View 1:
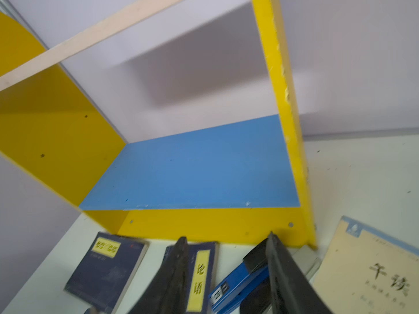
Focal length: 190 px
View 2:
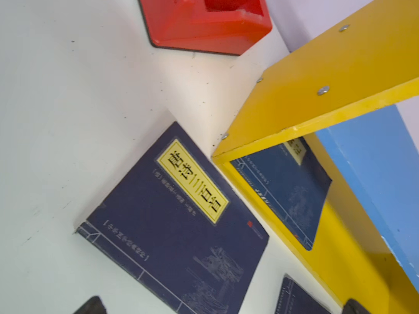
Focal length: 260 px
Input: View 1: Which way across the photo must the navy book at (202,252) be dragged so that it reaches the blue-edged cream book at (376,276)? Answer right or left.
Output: right
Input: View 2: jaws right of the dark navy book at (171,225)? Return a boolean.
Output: true
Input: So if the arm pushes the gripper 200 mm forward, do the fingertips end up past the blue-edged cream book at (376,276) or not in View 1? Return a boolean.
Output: true
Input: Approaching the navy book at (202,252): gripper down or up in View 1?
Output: down
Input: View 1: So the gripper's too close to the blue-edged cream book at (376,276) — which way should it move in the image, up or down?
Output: up
